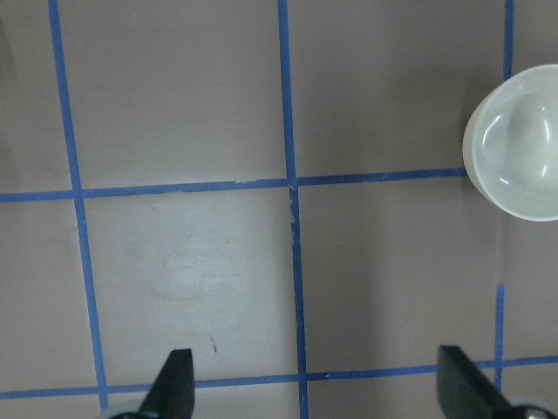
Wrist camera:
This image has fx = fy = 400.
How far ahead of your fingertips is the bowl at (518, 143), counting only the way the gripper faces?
12.1 in ahead.
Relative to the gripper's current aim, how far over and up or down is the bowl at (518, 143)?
9.9 in right and 3.9 in up should do it.
